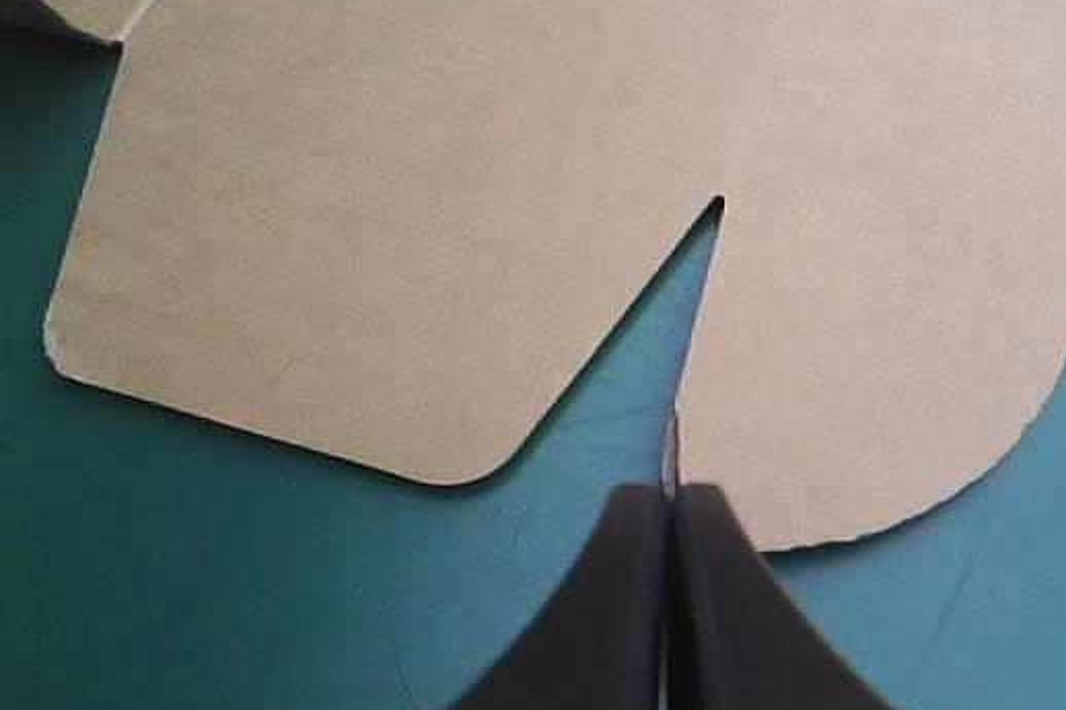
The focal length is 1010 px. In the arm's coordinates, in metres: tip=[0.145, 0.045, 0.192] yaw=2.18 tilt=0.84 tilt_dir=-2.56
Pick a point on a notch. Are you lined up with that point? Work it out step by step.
Notch: pixel (711, 223)
Going straight down, the gripper lands at: (638, 674)
Offset right in the image ≈ 0.017 m
Offset up in the image ≈ 0.113 m
Image right, in the arm's axes = (cos(yaw), sin(yaw)) = (cos(2.18), sin(2.18)) = (-0.572, 0.820)
Image up, in the arm's axes = (-sin(yaw), cos(yaw)) = (-0.820, -0.572)
Move = offset right · image right + offset up · image up = 0.017 · (-0.572, 0.820) + 0.113 · (-0.820, -0.572) = (-0.102, -0.051) m
New position = tip + move = (0.145, 0.045) + (-0.102, -0.051) = (0.043, -0.006) m
Distance to move = √((-0.102)² + (-0.051)²) = 0.114 m
Lined up (within 0.02 m)? 0.114 ≥ 0.02, so no
